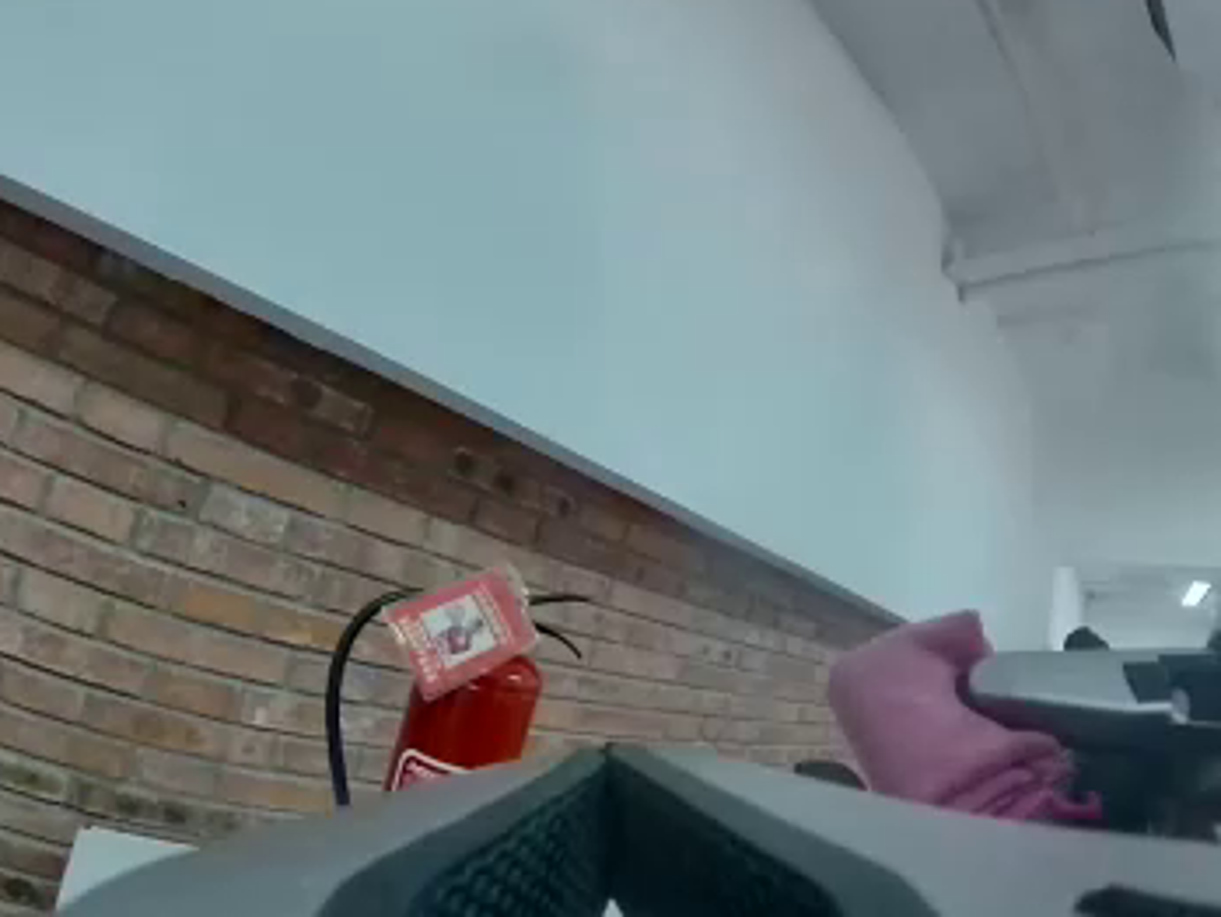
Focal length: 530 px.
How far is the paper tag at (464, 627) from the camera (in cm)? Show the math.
Physical size: about 8.7 cm
Endpoints: (444, 587), (485, 669)
Apparent size = sqrt((485 - 444)^2 + (669 - 587)^2) = 92 px
Depth = focal length * physical size / apparent size = 530 * 8.7 / 92 = 50.1 cm
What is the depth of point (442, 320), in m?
0.62
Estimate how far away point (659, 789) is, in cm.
9.1
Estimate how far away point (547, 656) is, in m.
0.88
